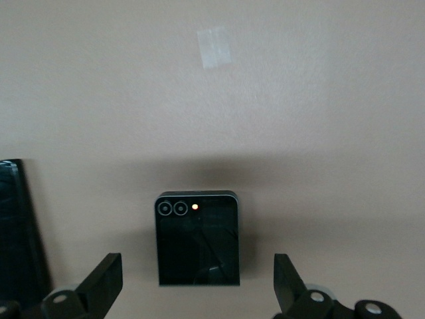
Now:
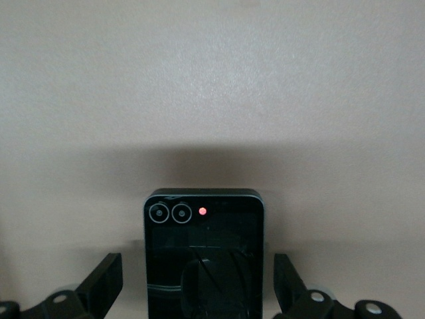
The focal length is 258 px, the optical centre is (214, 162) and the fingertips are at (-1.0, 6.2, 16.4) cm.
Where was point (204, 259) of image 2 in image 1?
[197, 238]
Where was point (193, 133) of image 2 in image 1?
[188, 151]
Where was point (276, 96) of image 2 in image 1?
[245, 125]
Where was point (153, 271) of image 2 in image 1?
[162, 250]
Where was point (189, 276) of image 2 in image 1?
[188, 252]
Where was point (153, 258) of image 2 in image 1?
[161, 241]
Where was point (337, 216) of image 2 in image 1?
[294, 209]
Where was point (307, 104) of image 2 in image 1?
[266, 130]
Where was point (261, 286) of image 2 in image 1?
[238, 260]
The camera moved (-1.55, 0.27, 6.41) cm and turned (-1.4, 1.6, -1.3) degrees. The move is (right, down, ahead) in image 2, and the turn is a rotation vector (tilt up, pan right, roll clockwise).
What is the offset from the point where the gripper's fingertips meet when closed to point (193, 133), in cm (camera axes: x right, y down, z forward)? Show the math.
Same point in image 1: (188, 151)
Lens distortion: small
Corrected for the turn = (188, 151) rotated by (1.4, -1.6, 1.3) degrees = (181, 144)
Shift in x = 181 - 193 = -12 px
Pixels from centre = 181 - 214 = -33 px
Depth = (focal length * move right - pixels from centre * move ahead) / shift = (258 * (-1.55) - (-33) * 6.41) / (-12) = (-399.9 - (-211.53)) / (-12) = -188.37 / (-12) = 15.7 cm
Right of the camera = (x - centre x) * depth / focal length = (193 - 214) * 15.7 / 258 = -1.3 cm
Down from the camera = (y - centre y) * depth / focal length = (133 - 162) * 15.7 / 258 = -1.8 cm
From the fingertips = (right, down, depth) - fingertips = (-1.3, -1.8, 15.7) - (-1.0, 6.2, 16.4) = (-0.3, -8.0, -0.7) cm
Between the fingers? no
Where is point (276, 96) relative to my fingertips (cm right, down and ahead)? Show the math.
Same point in image 1: (245, 125)
Lens distortion: small
Corrected for the turn = (245, 125) rotated by (1.4, -1.6, 1.3) degrees = (239, 119)
Shift in x = 239 - 276 = -37 px
Pixels from centre = 239 - 214 = 25 px
Depth = (focal length * move right - pixels from centre * move ahead) / shift = (258 * (-1.55) - 25 * 6.41) / (-37) = (-399.9 - 160.25) / (-37) = -560.15 / (-37) = 15.1 cm
Right of the camera = (x - centre x) * depth / focal length = (276 - 214) * 15.1 / 258 = 3.6 cm
Down from the camera = (y - centre y) * depth / focal length = (96 - 162) * 15.1 / 258 = -3.9 cm
From the fingertips = (right, down, depth) - fingertips = (3.6, -3.9, 15.1) - (-1.0, 6.2, 16.4) = (4.6, -10.1, -1.3) cm
Between the fingers? no
